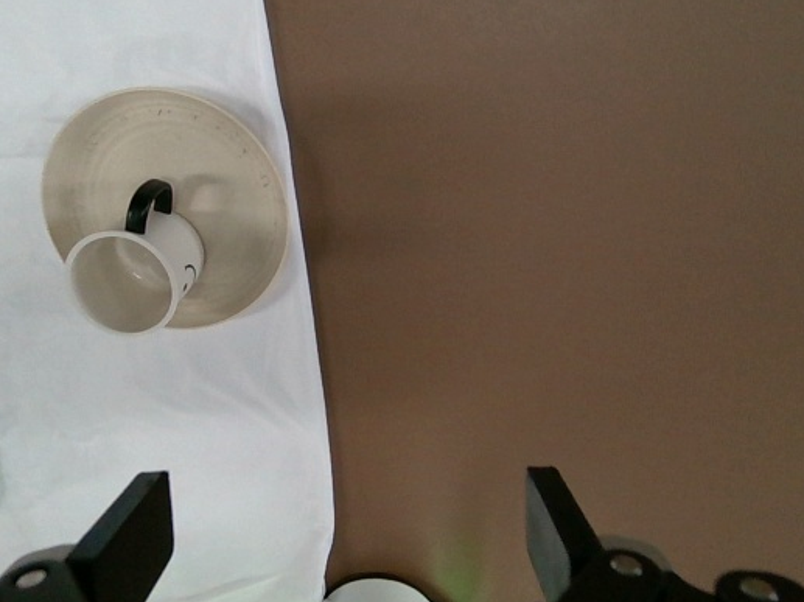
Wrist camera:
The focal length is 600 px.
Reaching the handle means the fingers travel 19 centimetres to the left, 8 centimetres up and 37 centimetres forward.
